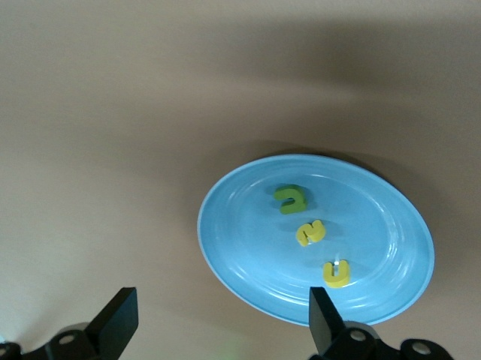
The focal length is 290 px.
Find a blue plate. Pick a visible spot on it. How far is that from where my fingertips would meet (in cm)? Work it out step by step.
Where the fingertips would meet: at (224, 293), depth ~ 16.4 cm
Blue plate: at (240, 247), depth ~ 28.6 cm
Forward = object depth - fingertip depth = 28.6 - 16.4 = 12.2 cm
Right of the fingertips ~ 0.8 cm
Down from the fingertips ~ 0.1 cm
Straight-line distance = sqrt(forward**2 + right**2 + down**2) = sqrt(12.2**2 + 0.8**2 + 0.1**2) = 12.2 cm
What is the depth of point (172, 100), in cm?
23.2
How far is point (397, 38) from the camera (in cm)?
16.8
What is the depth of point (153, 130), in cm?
25.3
